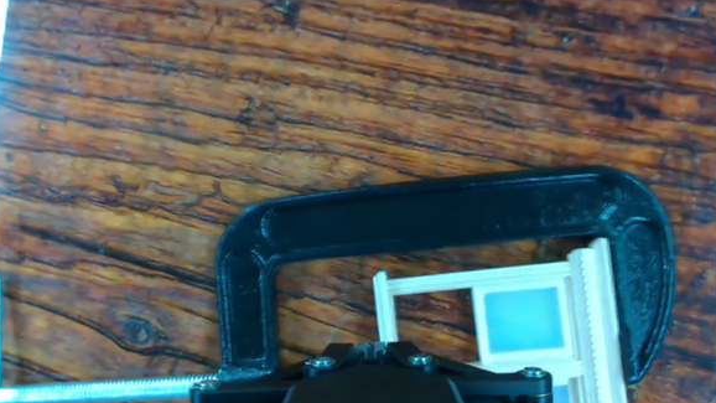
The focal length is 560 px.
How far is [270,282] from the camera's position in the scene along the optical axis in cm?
37.6

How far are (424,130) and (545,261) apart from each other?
0.394ft

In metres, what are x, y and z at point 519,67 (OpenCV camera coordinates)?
(0.109, -0.091, 0.378)

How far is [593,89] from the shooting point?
0.371 meters

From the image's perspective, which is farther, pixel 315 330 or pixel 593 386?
pixel 315 330

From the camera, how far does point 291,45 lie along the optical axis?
1.300 ft

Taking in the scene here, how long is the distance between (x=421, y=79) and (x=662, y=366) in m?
0.247

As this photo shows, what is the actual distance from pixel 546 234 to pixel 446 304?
0.081m

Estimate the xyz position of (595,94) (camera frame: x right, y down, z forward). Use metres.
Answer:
(0.158, -0.071, 0.371)

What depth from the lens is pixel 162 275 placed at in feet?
1.309

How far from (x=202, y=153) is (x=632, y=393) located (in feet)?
1.093

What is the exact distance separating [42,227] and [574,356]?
0.378 metres

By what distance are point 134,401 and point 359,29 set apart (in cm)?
30.0

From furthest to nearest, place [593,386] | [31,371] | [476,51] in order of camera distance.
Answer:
1. [31,371]
2. [476,51]
3. [593,386]

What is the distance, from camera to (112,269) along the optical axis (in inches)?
15.88

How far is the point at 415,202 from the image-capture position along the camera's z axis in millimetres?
371

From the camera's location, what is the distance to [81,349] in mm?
404

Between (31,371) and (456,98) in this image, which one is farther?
(31,371)

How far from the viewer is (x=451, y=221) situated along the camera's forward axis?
367 mm

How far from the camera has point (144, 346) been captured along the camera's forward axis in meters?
0.398

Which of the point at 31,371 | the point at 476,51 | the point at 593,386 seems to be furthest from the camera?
the point at 31,371

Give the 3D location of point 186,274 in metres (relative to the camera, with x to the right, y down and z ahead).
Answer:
(-0.120, 0.051, 0.397)
